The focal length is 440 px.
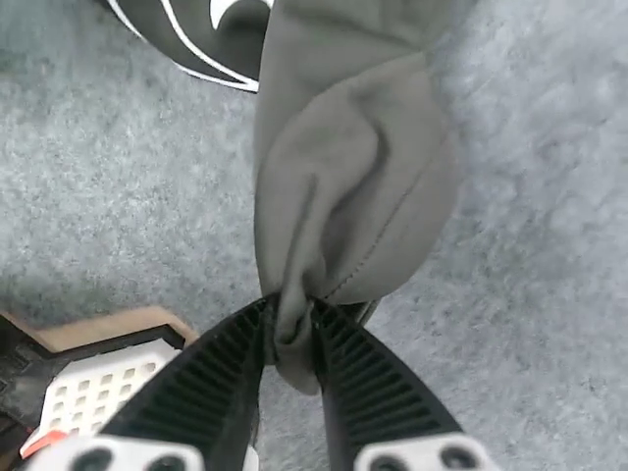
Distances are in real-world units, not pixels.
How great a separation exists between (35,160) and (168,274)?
0.256 feet

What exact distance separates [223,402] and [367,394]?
29 millimetres

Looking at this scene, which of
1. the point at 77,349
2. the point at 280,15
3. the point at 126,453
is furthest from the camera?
the point at 77,349

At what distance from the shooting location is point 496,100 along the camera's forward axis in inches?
8.76

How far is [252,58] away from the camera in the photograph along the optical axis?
0.647 ft

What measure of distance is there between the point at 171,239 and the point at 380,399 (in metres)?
0.16

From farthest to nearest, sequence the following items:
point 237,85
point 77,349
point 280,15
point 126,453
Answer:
point 77,349 > point 237,85 > point 280,15 > point 126,453

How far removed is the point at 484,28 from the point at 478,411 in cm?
21.1

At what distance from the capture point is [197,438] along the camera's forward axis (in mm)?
79

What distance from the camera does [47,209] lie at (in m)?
0.21

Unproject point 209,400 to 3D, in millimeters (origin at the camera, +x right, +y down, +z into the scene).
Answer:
(-23, 33, 88)

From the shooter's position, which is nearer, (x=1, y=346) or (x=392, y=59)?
(x=392, y=59)

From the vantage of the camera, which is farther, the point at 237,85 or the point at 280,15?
the point at 237,85

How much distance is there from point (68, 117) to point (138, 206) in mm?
49

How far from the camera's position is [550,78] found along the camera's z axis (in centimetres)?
22.4

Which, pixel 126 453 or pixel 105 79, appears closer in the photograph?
pixel 126 453

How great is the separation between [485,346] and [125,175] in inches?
8.38

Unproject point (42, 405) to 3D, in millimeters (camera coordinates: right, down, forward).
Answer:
(-143, 86, 224)

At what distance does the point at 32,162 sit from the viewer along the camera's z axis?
0.20 metres

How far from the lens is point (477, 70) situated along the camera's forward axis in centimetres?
21.8

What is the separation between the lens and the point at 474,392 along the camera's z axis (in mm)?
261

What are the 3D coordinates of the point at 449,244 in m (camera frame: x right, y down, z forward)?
(0.068, 0.005, 0.237)

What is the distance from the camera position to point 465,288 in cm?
24.5
